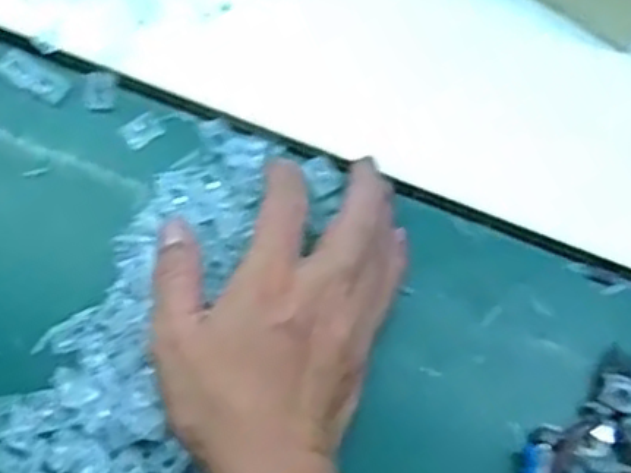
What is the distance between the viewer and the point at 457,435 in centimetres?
49.8

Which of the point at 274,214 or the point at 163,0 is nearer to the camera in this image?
the point at 274,214

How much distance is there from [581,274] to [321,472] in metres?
0.185

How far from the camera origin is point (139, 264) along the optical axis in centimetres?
51.2

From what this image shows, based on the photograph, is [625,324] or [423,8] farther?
[423,8]

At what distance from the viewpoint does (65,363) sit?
0.499 m

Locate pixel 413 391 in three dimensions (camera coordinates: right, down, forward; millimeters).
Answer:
(51, 80, 503)

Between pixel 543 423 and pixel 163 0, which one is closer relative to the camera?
pixel 543 423

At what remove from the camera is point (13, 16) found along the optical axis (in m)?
0.543

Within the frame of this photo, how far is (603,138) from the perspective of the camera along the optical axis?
0.542 metres

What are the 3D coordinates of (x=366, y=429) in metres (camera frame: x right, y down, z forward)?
(0.026, 0.099, 0.497)

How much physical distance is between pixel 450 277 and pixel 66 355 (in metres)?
0.207

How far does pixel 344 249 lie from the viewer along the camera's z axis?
0.477 meters

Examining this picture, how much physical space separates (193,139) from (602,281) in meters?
0.236

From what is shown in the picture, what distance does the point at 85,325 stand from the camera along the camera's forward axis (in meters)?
0.505

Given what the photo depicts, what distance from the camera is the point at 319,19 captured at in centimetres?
56.2

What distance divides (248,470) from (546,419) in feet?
0.531

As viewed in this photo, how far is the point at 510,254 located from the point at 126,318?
209 mm

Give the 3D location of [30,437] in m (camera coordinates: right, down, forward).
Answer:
(-0.144, 0.101, 0.484)

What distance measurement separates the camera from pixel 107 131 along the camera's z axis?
1.764 ft

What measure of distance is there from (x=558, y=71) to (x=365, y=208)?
15.5 cm
